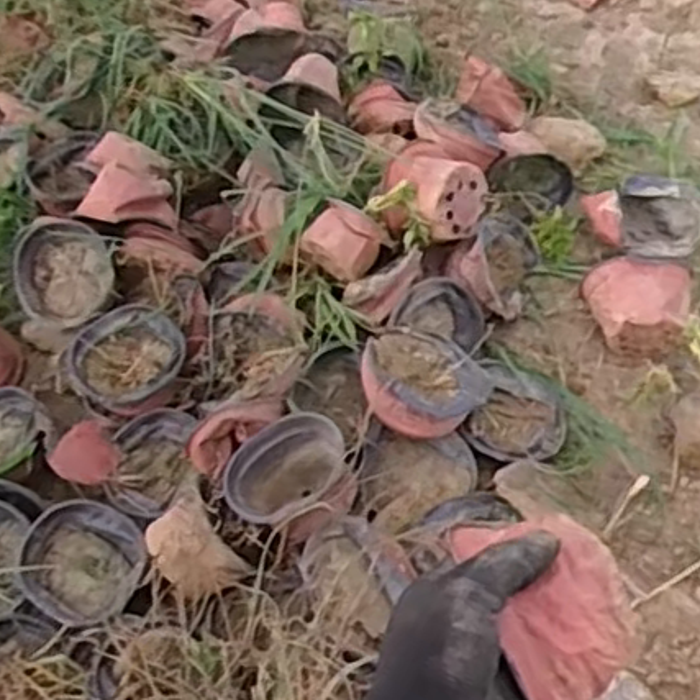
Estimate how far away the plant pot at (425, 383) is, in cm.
82.6
